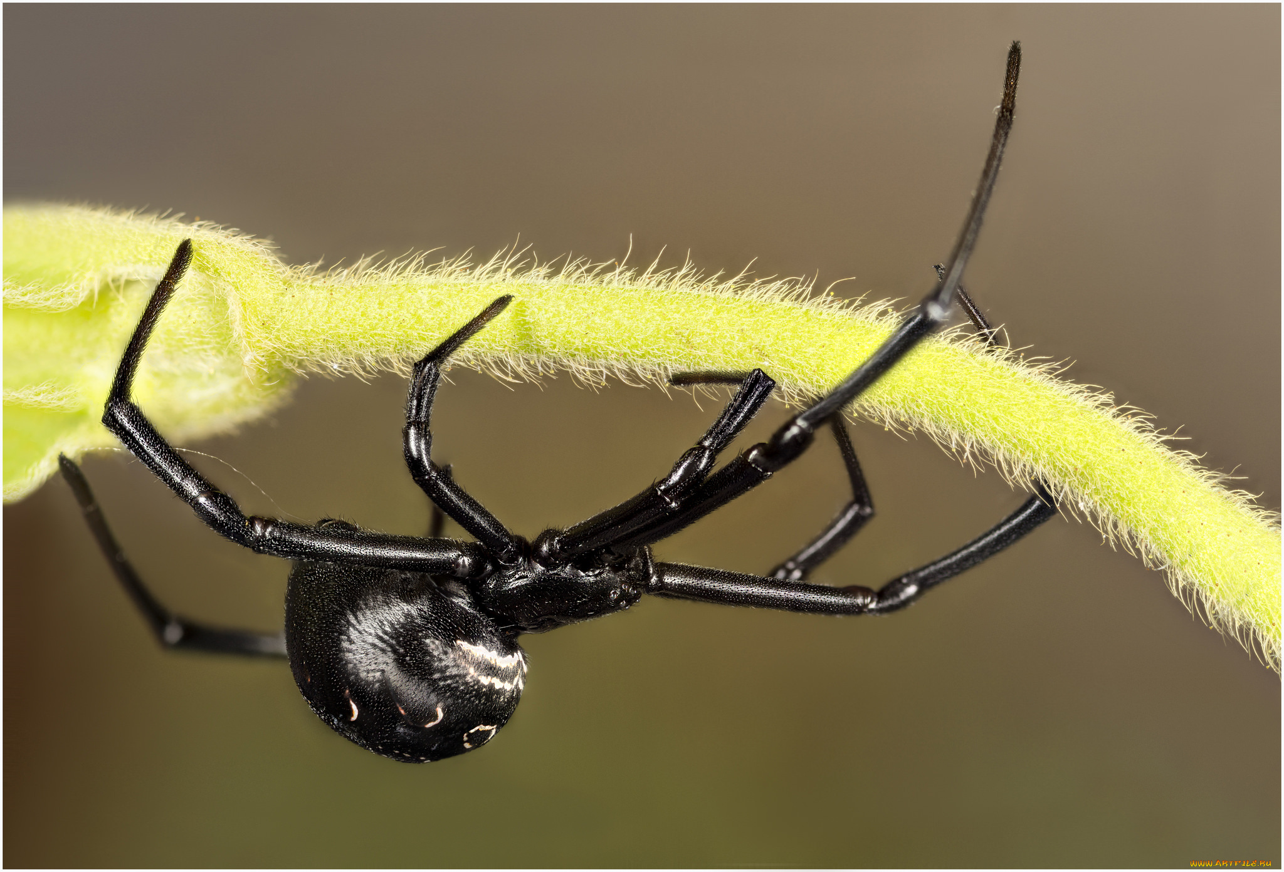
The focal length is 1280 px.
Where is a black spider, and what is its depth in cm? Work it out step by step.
Position in the image: (492, 590)
Endpoints: (153, 629), (1039, 490)
Size in the image = √((1039 - 153)² + (629 - 490)²) = 897 px
Physical size ≈ 2.9 cm
Depth = focal length × physical size / size in the image = 1280 × 2.9 / 897 = 4.1 cm
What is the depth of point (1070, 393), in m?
0.032
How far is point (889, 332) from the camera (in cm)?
3.2
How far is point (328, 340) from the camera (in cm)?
3.4
